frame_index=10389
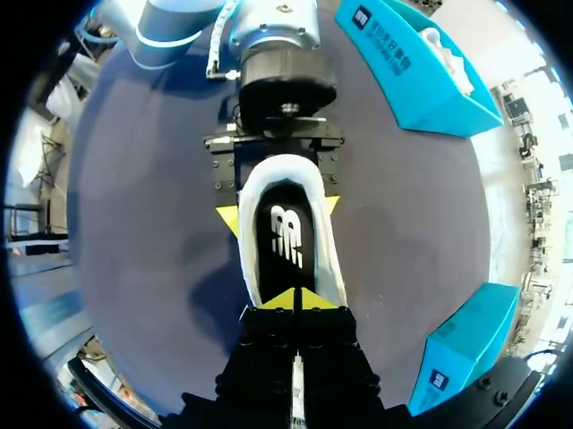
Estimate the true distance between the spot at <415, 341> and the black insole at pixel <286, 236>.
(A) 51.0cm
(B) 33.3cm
(B)
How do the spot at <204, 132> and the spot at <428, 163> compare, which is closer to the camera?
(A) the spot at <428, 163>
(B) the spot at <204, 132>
(B)
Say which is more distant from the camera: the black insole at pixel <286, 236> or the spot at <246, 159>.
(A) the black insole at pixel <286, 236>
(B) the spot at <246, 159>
(B)
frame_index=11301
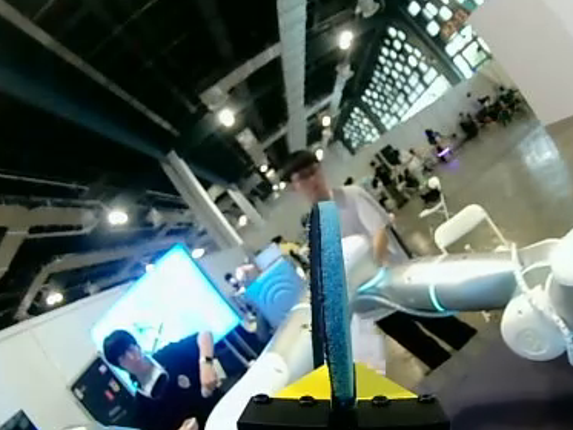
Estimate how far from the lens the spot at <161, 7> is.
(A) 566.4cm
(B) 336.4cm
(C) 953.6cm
(B)
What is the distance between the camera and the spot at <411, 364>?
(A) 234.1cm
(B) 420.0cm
(A)
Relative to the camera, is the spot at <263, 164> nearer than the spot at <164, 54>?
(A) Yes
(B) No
(B)
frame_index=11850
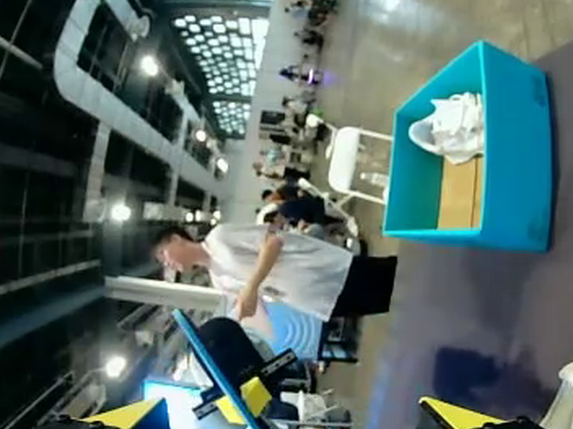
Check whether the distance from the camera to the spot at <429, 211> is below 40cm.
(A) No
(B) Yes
(A)
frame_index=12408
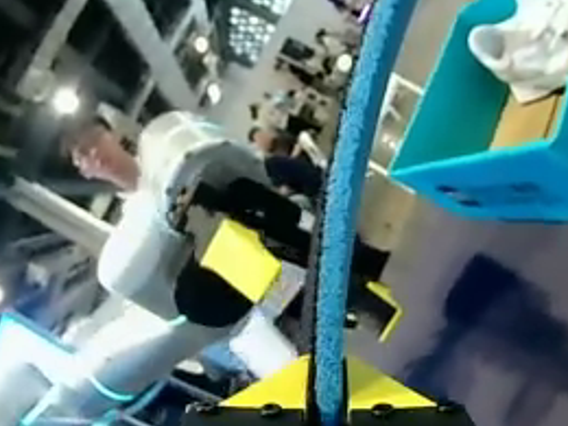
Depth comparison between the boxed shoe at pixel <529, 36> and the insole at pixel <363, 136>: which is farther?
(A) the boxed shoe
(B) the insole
(A)
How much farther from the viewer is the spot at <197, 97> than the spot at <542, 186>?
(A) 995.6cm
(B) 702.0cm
(B)
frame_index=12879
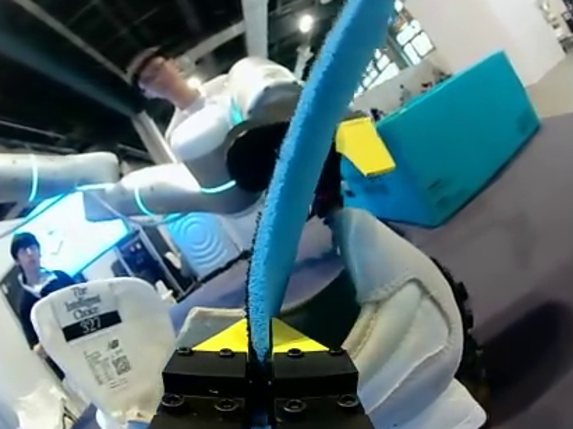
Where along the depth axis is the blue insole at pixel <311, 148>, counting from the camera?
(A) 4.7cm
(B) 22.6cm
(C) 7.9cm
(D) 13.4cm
(C)
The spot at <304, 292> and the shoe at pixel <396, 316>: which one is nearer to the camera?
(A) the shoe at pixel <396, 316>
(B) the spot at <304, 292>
(A)
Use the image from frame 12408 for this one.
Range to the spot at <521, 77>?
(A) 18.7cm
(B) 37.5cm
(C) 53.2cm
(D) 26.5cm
(C)
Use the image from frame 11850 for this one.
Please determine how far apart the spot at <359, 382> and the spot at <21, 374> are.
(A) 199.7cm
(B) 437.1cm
(B)
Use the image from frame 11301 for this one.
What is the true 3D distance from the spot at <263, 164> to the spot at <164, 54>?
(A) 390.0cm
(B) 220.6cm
(A)
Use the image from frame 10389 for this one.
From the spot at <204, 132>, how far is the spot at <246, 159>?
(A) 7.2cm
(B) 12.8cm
(A)
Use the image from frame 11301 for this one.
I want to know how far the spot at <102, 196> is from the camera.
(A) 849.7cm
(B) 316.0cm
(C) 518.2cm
(C)
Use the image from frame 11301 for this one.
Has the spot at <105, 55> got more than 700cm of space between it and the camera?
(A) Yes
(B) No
(B)
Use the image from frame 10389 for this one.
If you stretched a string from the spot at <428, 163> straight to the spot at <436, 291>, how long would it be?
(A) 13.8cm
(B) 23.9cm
(B)
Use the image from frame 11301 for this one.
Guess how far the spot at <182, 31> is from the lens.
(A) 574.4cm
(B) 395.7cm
(B)
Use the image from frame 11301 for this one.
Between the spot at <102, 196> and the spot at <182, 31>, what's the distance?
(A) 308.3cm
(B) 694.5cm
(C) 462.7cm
(A)
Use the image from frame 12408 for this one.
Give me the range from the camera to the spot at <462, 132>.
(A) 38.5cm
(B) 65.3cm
(B)
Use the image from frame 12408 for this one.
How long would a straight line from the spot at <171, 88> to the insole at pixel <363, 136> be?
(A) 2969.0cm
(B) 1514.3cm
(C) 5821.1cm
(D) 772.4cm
(D)
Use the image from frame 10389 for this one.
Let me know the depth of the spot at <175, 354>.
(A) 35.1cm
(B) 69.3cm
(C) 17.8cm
(C)
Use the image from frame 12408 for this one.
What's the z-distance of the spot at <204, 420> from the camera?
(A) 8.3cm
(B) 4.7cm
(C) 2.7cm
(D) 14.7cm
(A)
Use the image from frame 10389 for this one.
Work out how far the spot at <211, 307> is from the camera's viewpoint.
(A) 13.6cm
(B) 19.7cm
(B)
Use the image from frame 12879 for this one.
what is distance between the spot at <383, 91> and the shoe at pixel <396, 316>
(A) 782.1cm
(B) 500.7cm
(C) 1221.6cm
(A)
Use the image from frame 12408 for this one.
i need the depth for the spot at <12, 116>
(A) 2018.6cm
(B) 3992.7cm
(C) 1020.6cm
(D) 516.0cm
(D)
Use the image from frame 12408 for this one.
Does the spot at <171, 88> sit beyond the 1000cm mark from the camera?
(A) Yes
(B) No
(B)
